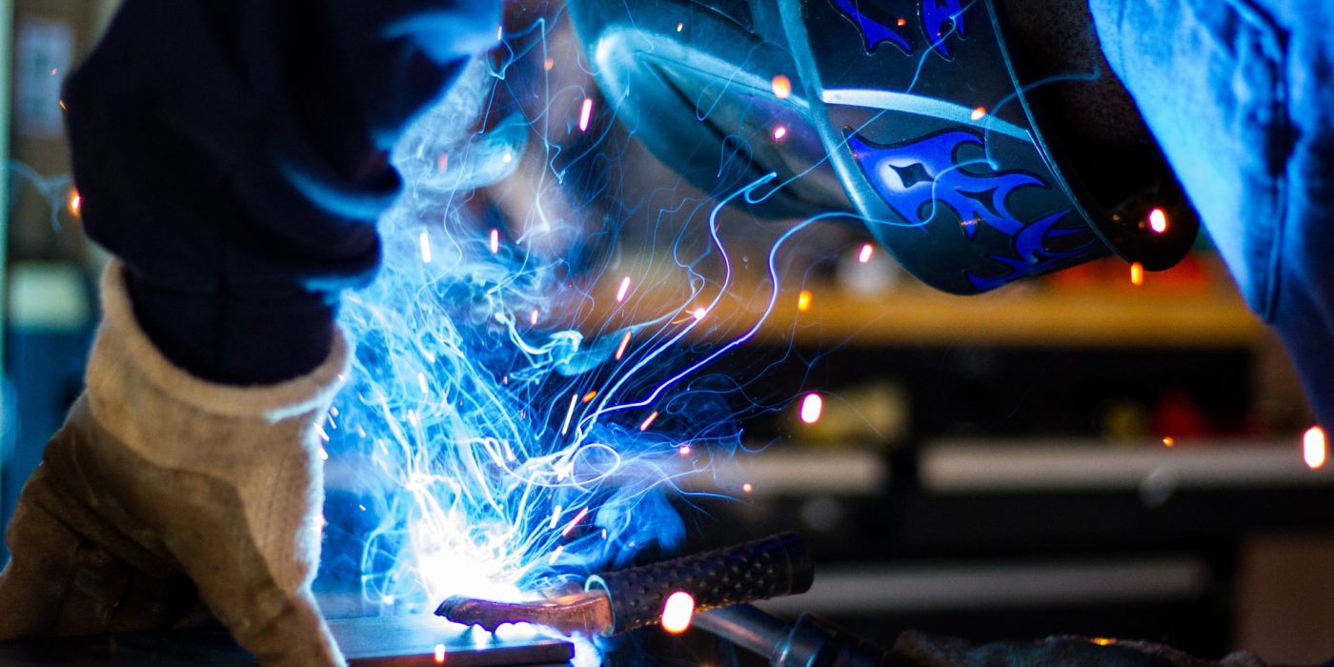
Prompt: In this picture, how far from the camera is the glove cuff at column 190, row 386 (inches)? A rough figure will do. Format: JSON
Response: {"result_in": 35}

